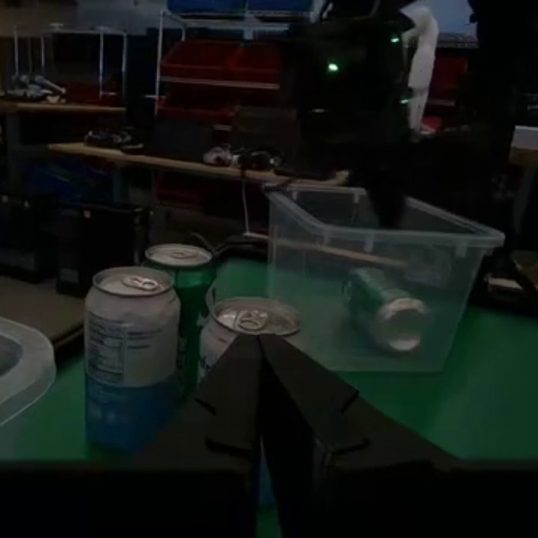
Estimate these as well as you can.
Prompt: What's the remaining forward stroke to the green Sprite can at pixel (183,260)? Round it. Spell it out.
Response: twenty-six centimetres

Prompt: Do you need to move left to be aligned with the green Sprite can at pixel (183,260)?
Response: yes

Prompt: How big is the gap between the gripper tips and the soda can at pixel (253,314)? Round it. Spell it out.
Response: eighteen centimetres

